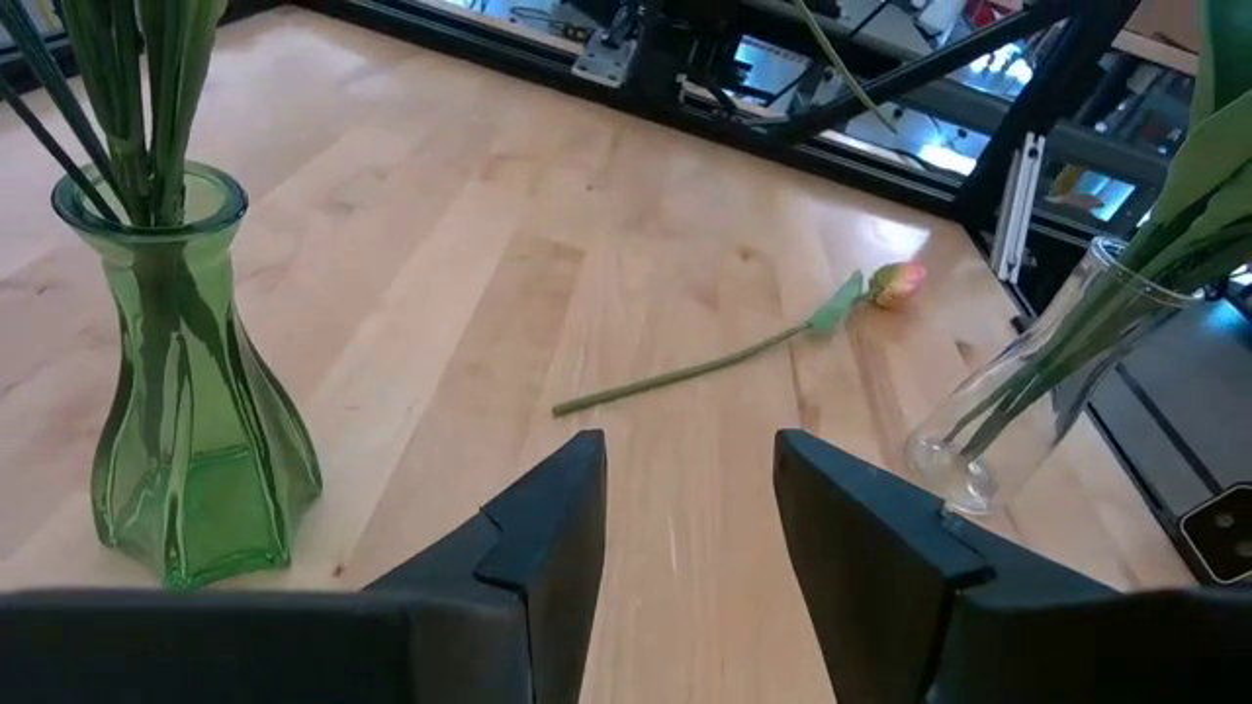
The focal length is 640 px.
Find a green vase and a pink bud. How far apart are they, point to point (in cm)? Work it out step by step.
Green vase: at (206, 478), depth ≈ 18.6 cm
Pink bud: at (896, 280), depth ≈ 47.6 cm
Difference across the image ≈ 34.0 cm
Depth difference = 47.6 - 18.6 = 29.0 cm
Distance = √(difference across the image² + depth difference²) = √(34.0² + 29.0²) = 44.7 cm
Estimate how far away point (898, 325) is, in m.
0.47
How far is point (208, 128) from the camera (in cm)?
40.5
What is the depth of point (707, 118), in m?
0.65
